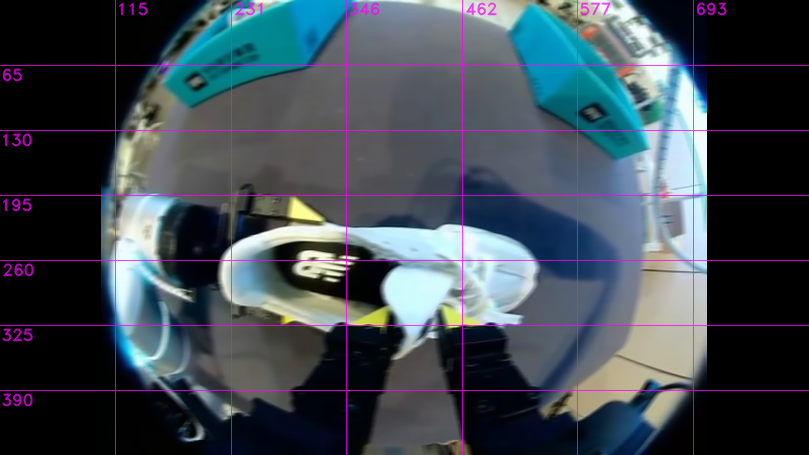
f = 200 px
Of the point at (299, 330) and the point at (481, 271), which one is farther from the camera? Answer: the point at (299, 330)
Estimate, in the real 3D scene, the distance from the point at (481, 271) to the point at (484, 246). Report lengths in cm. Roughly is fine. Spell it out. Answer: three centimetres
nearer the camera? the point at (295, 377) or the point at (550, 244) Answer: the point at (295, 377)
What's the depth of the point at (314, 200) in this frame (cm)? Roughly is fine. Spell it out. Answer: twenty centimetres
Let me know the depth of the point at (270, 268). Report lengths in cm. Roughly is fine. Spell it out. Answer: fourteen centimetres
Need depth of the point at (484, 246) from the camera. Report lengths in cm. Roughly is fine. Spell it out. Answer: seventeen centimetres
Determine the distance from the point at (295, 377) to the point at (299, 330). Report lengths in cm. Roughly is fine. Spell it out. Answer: eight centimetres
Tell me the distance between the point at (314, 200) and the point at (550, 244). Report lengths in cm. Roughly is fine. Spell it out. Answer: thirty-three centimetres
